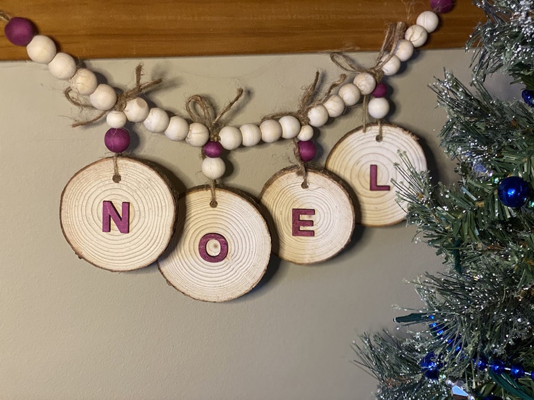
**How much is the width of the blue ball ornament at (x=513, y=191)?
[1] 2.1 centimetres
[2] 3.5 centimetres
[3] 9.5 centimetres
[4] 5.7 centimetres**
1

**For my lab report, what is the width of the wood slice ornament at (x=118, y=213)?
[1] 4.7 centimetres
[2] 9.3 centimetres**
2

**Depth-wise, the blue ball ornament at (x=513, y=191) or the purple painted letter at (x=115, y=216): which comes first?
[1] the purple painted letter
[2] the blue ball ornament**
2

